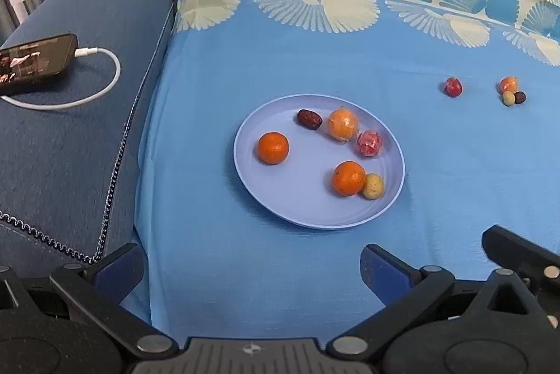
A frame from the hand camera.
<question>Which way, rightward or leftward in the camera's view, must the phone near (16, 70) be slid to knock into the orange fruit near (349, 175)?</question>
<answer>Rightward</answer>
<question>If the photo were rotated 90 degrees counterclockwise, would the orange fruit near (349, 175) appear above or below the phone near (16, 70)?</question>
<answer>Above</answer>
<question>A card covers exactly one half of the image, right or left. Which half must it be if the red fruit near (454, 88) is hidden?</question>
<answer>Right</answer>
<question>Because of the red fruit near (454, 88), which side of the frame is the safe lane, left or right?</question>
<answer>Left</answer>
